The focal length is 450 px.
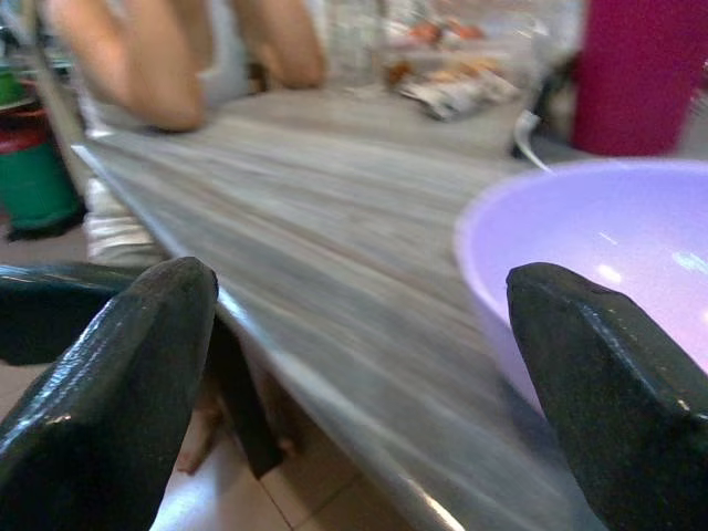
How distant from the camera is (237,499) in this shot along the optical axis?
2.980 ft

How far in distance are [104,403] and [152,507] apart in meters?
0.022

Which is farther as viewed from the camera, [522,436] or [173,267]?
[522,436]

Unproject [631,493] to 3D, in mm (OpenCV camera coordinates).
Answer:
(40, 34, 63)

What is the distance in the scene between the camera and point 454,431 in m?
0.163

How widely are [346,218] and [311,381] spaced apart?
0.155 metres

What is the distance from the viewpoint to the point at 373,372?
7.62 inches

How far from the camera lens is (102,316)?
70 millimetres

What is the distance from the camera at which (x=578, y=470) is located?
0.074 m

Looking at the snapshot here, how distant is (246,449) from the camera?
0.857 meters

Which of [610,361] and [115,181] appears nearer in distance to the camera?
[610,361]

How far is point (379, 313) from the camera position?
22.7 centimetres

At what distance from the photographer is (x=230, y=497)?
915mm

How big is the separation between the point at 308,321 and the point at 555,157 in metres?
0.260

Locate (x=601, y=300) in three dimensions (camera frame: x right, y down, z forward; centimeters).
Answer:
(4.1, 0.7, 7.3)

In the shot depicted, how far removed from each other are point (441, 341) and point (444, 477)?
0.066m

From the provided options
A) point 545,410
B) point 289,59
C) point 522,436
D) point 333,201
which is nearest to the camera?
point 545,410

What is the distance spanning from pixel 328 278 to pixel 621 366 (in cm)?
20.6

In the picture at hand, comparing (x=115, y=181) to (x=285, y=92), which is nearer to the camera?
(x=115, y=181)

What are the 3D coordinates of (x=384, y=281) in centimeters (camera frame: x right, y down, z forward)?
(1.8, 1.4, 25.0)

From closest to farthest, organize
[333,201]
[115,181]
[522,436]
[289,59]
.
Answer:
[522,436], [333,201], [115,181], [289,59]

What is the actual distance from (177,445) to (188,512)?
3.287 feet

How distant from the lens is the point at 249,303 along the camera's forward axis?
251mm
